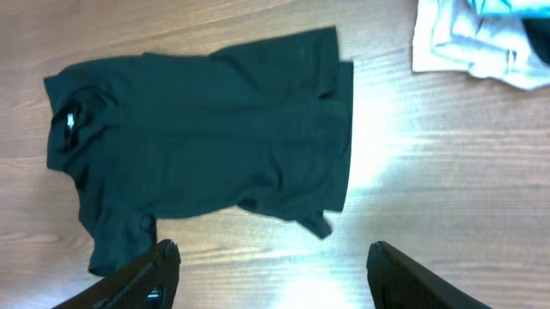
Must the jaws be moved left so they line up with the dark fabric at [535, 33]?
No
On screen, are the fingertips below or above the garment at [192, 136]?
Below
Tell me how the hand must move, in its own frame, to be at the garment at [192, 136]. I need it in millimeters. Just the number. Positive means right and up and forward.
-139, -98, 368
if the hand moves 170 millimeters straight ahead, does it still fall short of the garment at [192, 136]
Yes
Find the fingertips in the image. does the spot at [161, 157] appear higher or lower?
Higher
